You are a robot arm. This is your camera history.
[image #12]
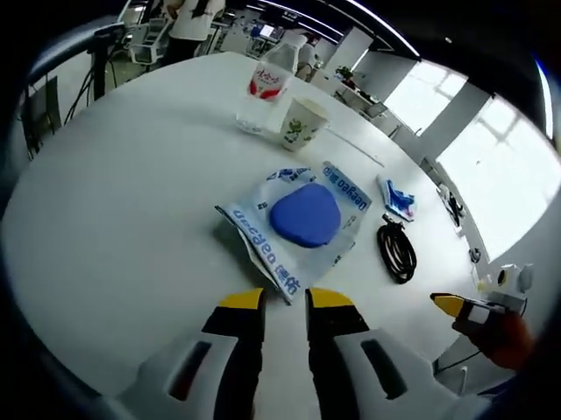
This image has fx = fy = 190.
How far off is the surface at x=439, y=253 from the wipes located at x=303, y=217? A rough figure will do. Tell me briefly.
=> My estimate is 52 cm.
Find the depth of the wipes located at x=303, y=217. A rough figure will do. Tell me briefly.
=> I'd estimate 21 cm.
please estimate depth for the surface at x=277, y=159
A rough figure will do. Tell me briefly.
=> 27 cm.
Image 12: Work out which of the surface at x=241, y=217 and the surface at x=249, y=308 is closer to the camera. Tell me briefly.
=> the surface at x=249, y=308
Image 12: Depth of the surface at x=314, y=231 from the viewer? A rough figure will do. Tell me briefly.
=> It's 20 cm away.
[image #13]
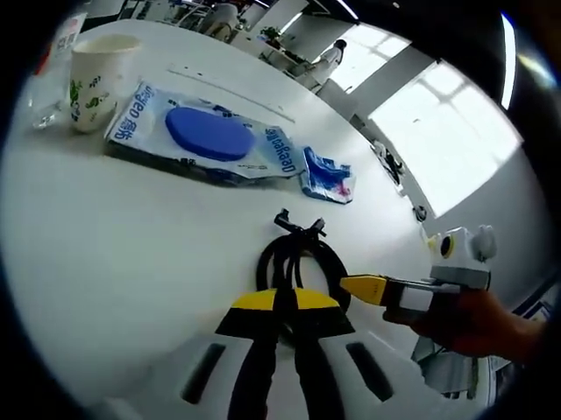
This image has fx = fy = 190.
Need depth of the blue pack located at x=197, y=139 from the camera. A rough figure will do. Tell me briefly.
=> About 15 cm.
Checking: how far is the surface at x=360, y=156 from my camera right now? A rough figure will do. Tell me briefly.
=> It's roughly 67 cm from the lens.
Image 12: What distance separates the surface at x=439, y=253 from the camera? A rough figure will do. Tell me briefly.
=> Around 41 cm.
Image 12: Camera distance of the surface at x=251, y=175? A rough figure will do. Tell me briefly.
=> It's 22 cm away.
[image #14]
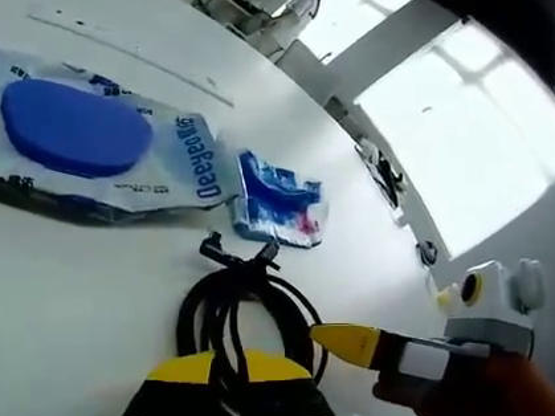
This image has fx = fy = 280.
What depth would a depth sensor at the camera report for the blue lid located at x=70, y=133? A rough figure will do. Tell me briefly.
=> Close to 12 cm.
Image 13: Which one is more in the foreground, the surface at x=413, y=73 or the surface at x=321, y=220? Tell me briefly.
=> The nearer one is the surface at x=321, y=220.
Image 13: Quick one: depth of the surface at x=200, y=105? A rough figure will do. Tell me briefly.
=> I'd estimate 19 cm.
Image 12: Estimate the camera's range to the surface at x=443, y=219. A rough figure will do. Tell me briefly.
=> Depth: 70 cm.
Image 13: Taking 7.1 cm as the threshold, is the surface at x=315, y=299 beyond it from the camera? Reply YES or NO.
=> YES
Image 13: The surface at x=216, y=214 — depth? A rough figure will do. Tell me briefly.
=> 14 cm, roughly.
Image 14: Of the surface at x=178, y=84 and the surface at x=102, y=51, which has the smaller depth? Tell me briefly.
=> The nearer one is the surface at x=102, y=51.
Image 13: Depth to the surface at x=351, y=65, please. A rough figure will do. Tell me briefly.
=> Roughly 257 cm.
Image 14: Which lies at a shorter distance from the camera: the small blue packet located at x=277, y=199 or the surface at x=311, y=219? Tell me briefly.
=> the small blue packet located at x=277, y=199
